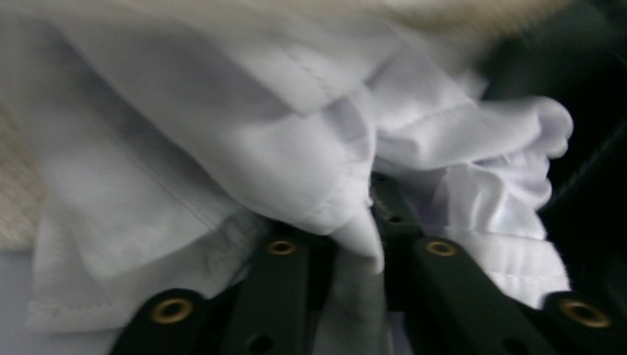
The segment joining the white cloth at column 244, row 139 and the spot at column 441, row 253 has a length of 50 mm.
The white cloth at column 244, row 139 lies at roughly 73 mm from the camera.
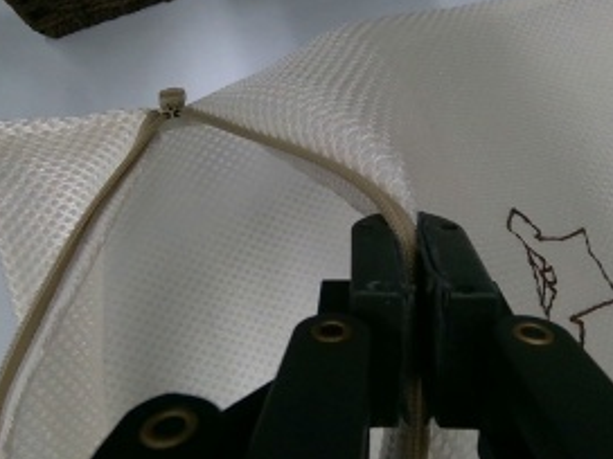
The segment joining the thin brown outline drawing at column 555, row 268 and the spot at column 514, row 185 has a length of 44 mm.
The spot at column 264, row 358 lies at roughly 171 mm from the camera.
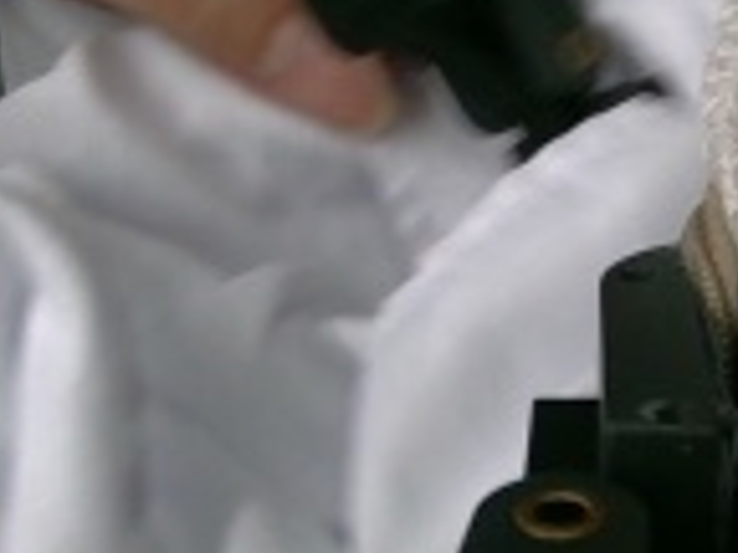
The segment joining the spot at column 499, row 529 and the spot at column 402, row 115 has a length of 113 mm.
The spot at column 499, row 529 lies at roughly 68 mm from the camera.
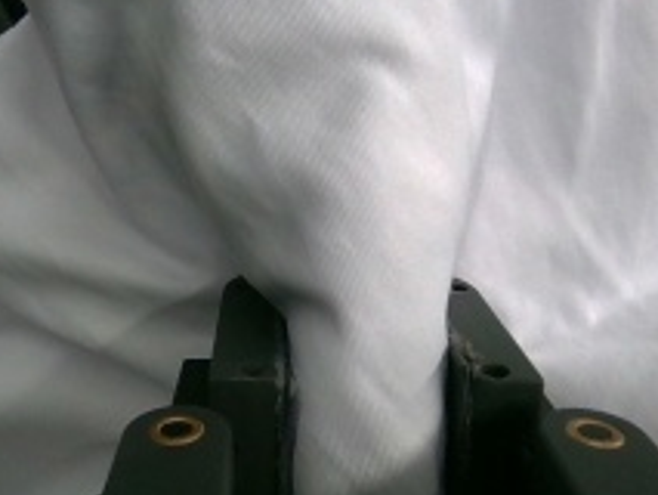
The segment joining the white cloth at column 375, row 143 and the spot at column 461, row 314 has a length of 27 mm.
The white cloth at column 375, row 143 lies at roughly 85 mm from the camera.
